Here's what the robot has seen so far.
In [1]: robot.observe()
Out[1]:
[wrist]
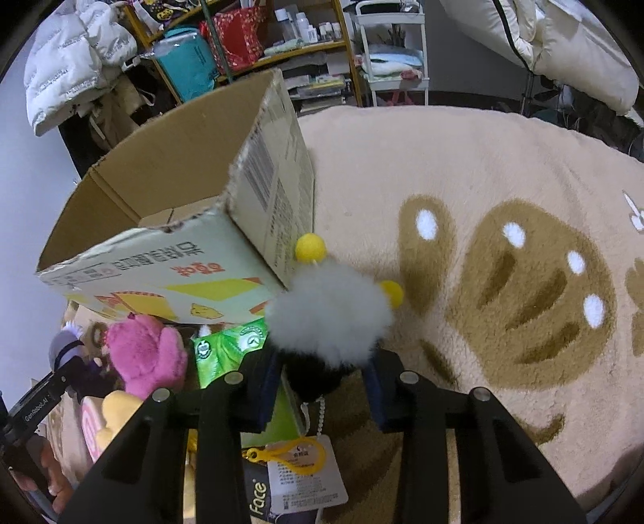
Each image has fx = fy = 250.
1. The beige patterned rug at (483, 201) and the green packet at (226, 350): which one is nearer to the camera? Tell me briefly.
It's the green packet.
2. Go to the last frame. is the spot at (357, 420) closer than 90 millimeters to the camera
No
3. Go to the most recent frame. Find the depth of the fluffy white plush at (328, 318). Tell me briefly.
Somewhere near 91 millimeters.
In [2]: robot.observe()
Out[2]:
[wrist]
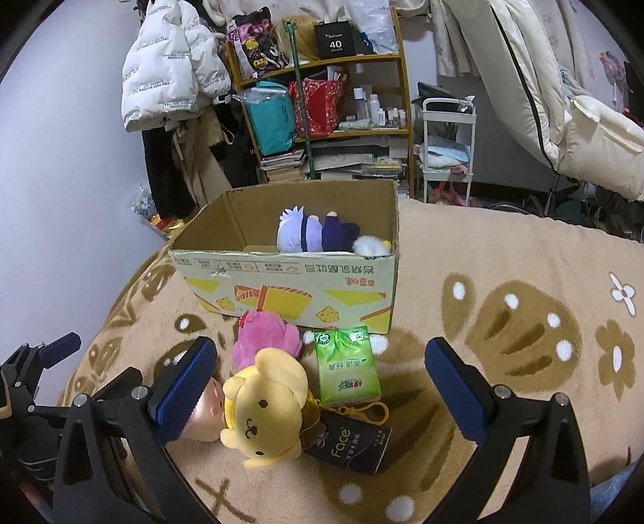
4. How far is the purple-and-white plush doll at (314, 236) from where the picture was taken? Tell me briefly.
Roughly 312 millimeters from the viewpoint.
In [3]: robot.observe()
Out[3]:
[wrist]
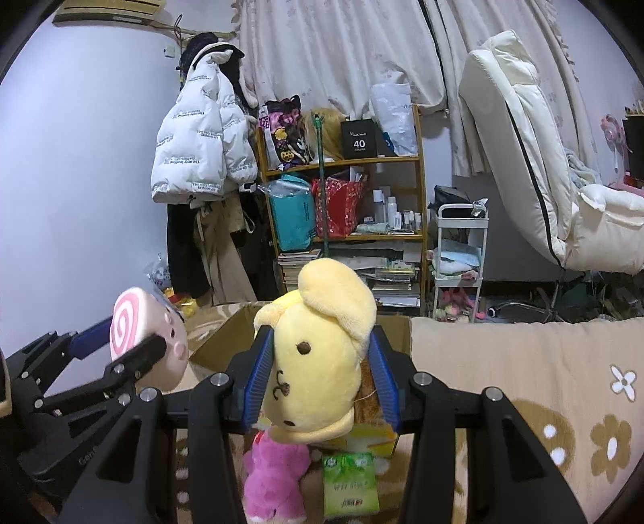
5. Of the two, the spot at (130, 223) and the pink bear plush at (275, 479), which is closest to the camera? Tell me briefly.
the pink bear plush at (275, 479)
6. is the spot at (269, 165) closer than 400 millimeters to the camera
No
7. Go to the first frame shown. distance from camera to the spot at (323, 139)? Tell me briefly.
Around 263 millimeters.
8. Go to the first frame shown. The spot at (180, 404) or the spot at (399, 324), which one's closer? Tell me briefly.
The spot at (180, 404) is closer to the camera.
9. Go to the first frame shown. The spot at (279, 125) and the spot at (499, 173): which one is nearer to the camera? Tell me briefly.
The spot at (279, 125), it seems.
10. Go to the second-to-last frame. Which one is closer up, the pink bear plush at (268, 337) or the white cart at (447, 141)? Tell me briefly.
Going with the pink bear plush.
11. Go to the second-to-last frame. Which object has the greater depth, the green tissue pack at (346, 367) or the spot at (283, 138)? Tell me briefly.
The spot at (283, 138), by depth.
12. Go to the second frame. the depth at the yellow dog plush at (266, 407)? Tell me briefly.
It's 160 millimeters away.
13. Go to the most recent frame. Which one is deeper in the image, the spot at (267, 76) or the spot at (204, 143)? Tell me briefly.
The spot at (267, 76) is farther.
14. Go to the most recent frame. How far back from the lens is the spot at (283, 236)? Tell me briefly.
The depth is 1088 millimeters.
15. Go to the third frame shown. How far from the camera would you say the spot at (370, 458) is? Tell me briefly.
The depth is 202 millimeters.
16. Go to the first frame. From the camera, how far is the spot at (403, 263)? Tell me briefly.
I'd estimate 166 millimeters.
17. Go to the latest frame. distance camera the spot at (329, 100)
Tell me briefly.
Looks like 1034 millimeters.
